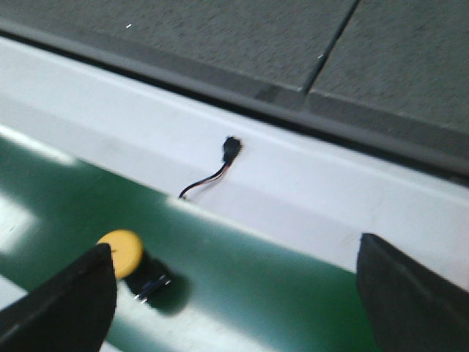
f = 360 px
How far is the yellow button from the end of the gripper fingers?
18.0 cm

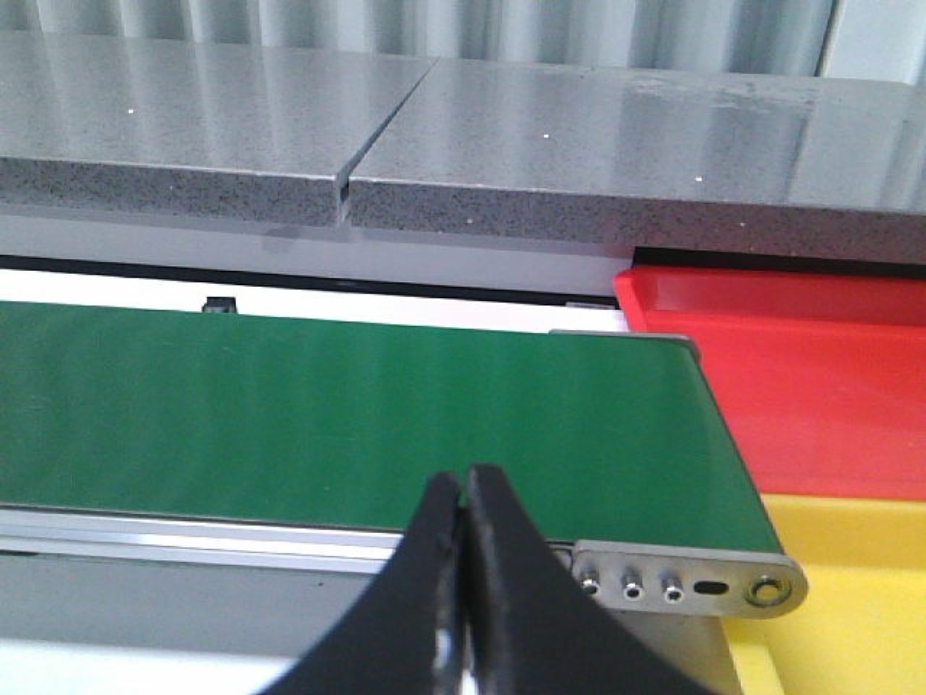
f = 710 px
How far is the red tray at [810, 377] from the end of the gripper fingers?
43.3 cm

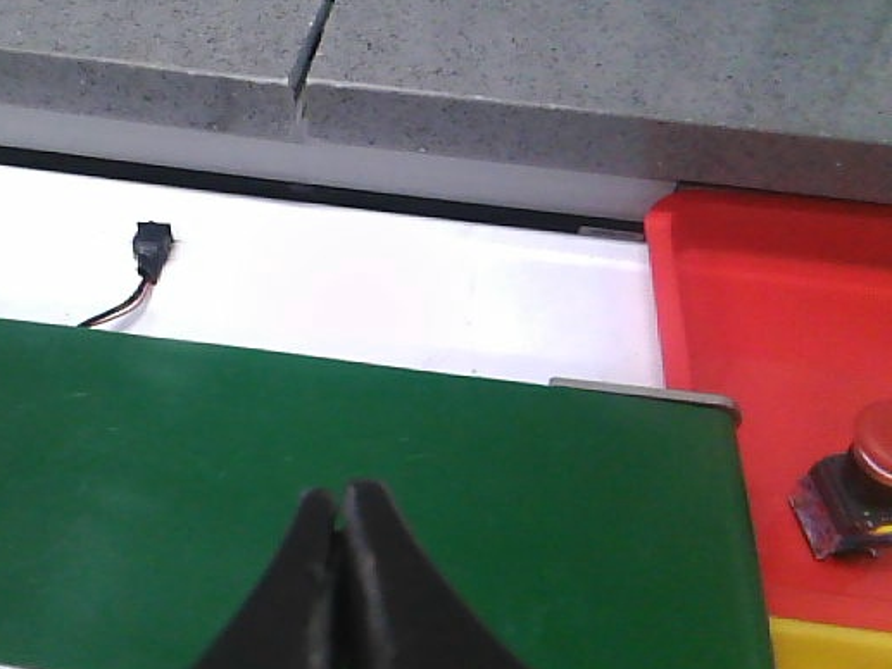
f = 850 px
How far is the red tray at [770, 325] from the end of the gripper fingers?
43.3 cm

